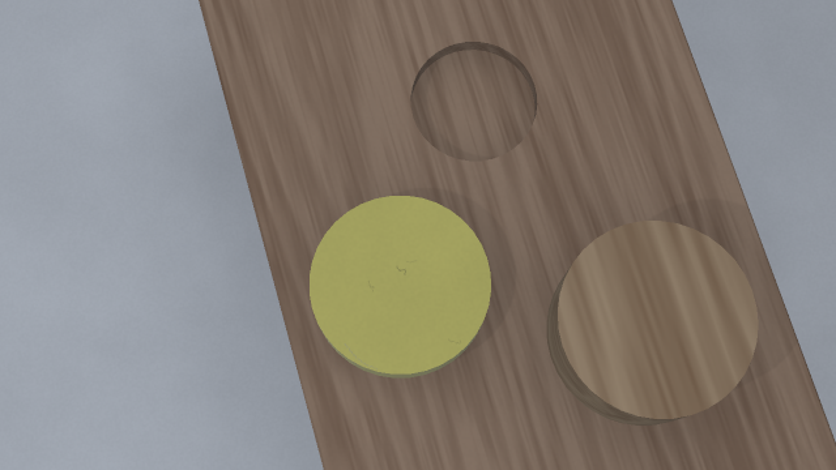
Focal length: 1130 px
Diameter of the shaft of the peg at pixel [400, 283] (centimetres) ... 3.6
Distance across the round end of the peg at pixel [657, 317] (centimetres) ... 3.7
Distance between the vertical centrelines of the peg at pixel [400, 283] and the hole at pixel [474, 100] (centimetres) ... 4.3
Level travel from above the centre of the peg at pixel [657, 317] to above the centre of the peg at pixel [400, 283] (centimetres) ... 4.9
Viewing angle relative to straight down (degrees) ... 13
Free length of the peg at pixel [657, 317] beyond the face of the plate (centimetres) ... 1.7
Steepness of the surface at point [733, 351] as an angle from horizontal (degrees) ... 0
